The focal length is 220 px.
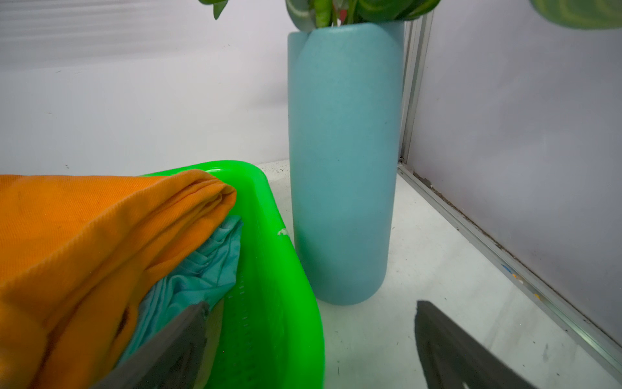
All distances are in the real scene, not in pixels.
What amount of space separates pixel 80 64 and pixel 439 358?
540mm

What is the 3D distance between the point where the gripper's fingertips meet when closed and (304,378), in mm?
29

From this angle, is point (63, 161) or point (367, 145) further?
point (63, 161)

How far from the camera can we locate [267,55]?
38.6 cm

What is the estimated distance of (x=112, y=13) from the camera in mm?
322

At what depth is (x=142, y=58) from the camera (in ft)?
1.156

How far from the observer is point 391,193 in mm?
171

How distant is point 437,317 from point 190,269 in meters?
0.187

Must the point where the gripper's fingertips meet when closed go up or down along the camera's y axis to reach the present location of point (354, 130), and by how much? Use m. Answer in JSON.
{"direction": "up", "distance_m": 0.087}

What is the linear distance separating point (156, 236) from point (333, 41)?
16.0cm

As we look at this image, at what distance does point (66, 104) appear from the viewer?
14.22 inches

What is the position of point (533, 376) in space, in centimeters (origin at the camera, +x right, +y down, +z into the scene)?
(17.7, 13.4, 17.0)

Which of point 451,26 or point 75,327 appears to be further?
point 451,26

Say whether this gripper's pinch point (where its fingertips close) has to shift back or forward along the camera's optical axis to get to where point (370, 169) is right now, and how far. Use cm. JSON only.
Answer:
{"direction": "forward", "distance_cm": 5.4}

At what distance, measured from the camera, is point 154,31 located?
0.340 meters

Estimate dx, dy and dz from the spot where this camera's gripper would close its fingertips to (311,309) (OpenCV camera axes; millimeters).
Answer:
(2, 10, 25)

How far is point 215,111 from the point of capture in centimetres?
41.0

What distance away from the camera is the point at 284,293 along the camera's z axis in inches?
5.19

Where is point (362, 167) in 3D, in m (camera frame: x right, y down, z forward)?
(0.037, -0.016, 0.147)

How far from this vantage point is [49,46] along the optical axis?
0.325 meters

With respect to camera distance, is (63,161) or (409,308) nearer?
(409,308)

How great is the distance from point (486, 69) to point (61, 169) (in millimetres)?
724

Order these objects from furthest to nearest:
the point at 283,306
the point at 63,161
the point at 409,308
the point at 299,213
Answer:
the point at 63,161
the point at 409,308
the point at 299,213
the point at 283,306

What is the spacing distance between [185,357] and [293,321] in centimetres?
5.3

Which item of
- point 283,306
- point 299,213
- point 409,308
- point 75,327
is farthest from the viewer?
point 409,308

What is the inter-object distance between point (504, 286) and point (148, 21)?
0.574 metres

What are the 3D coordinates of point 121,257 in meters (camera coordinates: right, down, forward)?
(-0.104, 0.034, 0.122)
